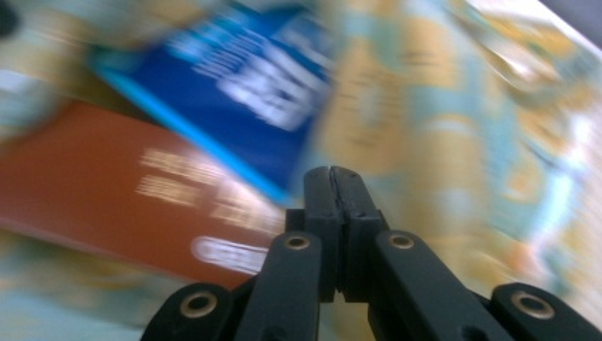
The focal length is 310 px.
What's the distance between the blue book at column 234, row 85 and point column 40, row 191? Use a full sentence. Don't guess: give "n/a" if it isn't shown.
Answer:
Between the blue book at column 234, row 85 and point column 40, row 191, the distance is 8.4 cm.
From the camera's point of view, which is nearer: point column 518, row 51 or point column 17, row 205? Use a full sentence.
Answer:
The nearer to the camera, of point column 518, row 51 and point column 17, row 205, is point column 17, row 205.
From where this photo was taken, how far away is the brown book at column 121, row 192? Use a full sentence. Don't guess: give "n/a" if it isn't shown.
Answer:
The brown book at column 121, row 192 is at a depth of 11.4 cm.
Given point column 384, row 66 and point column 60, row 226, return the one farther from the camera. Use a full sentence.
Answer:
From the camera's viewpoint, the farther of point column 384, row 66 and point column 60, row 226 is point column 384, row 66.
